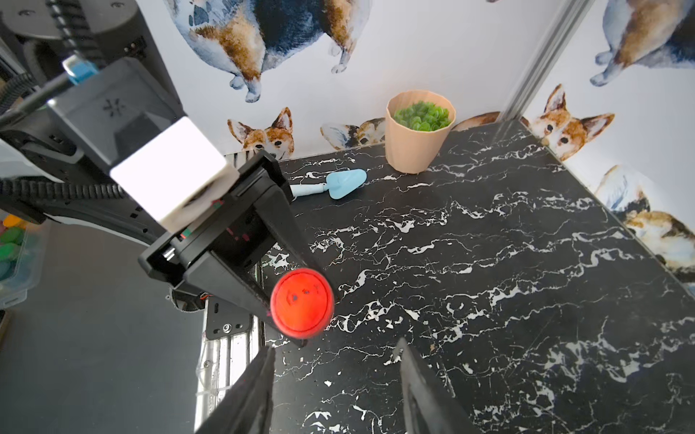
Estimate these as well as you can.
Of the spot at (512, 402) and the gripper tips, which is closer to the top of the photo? The gripper tips are nearer the top of the photo than the spot at (512, 402).
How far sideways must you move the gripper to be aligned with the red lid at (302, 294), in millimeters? In the left-right direction, the red lid at (302, 294) is displaced from the claw by 19 mm left.
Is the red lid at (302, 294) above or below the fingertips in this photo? In the photo, the red lid at (302, 294) is above the fingertips.
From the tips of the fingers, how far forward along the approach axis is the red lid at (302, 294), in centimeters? Depth-wise, along the approach, the red lid at (302, 294) lies in front of the fingers by 3.5 cm.
